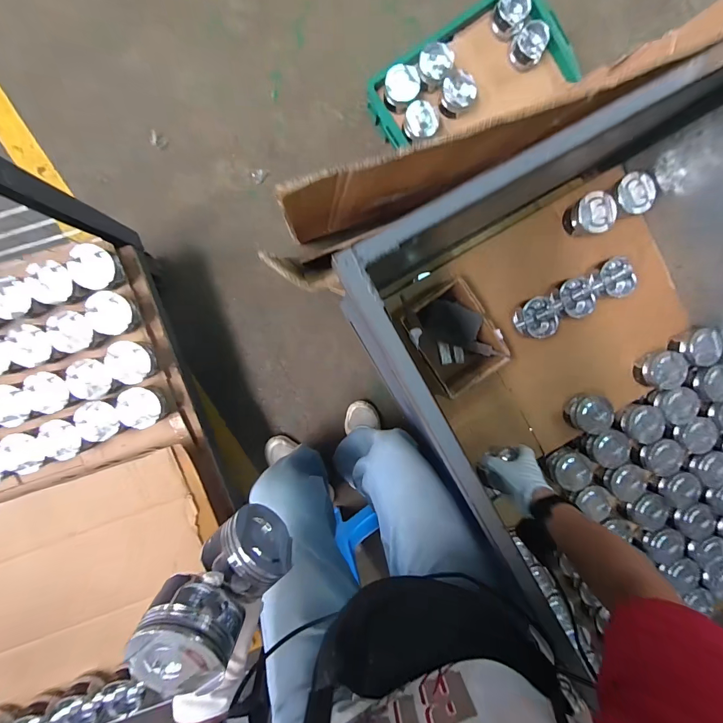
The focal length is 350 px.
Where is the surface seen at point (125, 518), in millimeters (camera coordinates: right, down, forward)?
(-509, 338, 745)

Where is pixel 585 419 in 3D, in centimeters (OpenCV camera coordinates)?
(48.5, 12.6, 74.7)

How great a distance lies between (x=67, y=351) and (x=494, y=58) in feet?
4.076

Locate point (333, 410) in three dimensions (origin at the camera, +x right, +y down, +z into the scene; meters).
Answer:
(-0.085, 0.146, 1.030)

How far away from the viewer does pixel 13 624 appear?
0.745 m

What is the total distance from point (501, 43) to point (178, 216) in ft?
3.158

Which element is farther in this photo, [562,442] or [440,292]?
[562,442]

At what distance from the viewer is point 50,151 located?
3.025 ft

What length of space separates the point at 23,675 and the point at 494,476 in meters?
1.094

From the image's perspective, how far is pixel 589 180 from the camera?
0.800 m

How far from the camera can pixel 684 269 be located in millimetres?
765

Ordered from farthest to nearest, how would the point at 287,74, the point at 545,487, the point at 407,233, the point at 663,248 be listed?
the point at 287,74, the point at 663,248, the point at 545,487, the point at 407,233

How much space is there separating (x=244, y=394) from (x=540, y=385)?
90.0 centimetres

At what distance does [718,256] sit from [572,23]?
77.4cm

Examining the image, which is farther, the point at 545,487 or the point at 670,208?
the point at 670,208

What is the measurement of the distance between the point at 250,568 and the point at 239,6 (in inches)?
49.73

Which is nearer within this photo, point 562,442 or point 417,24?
point 562,442

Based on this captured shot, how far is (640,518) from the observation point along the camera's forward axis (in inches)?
30.79

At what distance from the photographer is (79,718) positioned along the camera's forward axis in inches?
28.40

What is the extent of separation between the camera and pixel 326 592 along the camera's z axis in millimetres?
501

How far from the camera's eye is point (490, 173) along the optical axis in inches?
13.44

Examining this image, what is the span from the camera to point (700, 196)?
673 millimetres

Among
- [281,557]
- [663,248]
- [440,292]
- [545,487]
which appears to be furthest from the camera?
[663,248]
